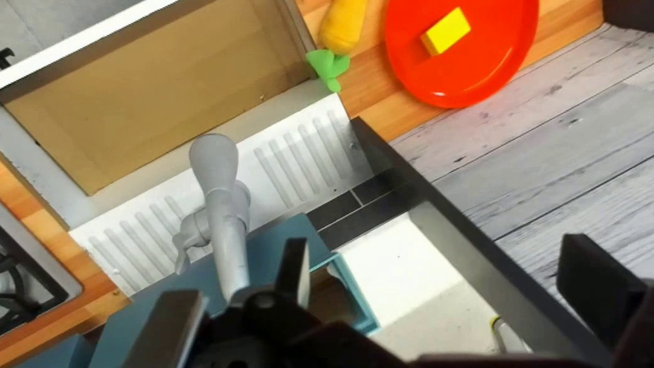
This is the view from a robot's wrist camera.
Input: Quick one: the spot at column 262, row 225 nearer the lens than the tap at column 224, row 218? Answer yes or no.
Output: no
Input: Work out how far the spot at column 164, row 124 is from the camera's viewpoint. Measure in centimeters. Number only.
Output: 57.3
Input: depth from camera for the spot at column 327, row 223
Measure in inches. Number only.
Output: 20.3
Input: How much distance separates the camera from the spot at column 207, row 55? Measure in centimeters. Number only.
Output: 55.6
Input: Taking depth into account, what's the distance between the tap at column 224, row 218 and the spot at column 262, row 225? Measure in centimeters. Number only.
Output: 23.7
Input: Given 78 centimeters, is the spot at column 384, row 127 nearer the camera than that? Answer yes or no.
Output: yes
